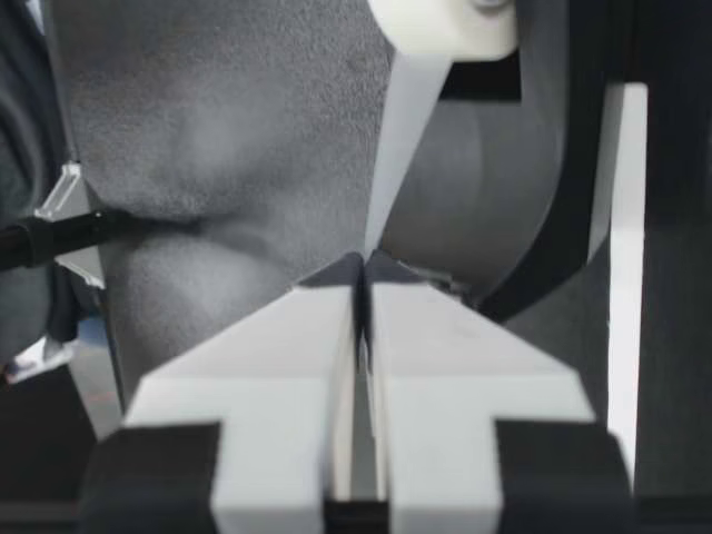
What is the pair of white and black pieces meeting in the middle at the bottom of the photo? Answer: The gripper's jaws
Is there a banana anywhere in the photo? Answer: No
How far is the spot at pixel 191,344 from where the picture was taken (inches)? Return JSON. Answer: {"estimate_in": 15.0}
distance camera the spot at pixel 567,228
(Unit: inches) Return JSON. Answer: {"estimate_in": 7.2}
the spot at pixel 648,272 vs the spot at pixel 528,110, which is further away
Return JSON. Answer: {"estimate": "spot at pixel 648,272"}
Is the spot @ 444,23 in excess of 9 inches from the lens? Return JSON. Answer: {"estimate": false}
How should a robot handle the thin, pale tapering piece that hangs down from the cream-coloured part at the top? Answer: Grip it gently without bending it
